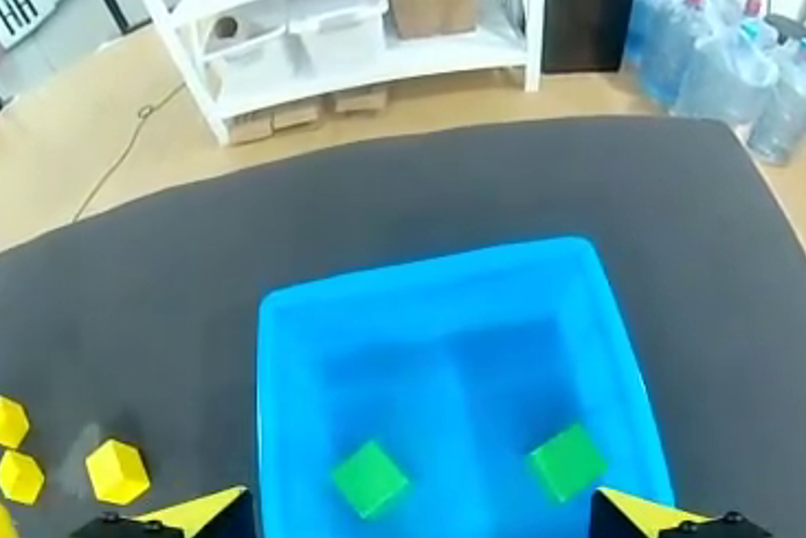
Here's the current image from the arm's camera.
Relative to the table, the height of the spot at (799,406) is 0 centimetres.
